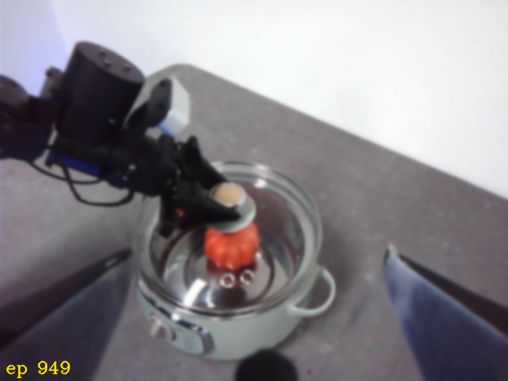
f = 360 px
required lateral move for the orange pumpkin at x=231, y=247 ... left
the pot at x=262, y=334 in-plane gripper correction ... right 3 mm, then down 247 mm
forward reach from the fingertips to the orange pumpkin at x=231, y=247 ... 315 mm
